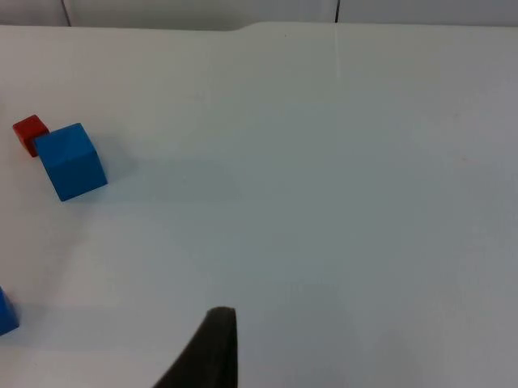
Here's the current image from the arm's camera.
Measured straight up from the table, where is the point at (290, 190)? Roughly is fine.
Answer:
Its height is 0 cm.
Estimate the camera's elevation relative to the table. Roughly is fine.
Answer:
It's 38 cm up.
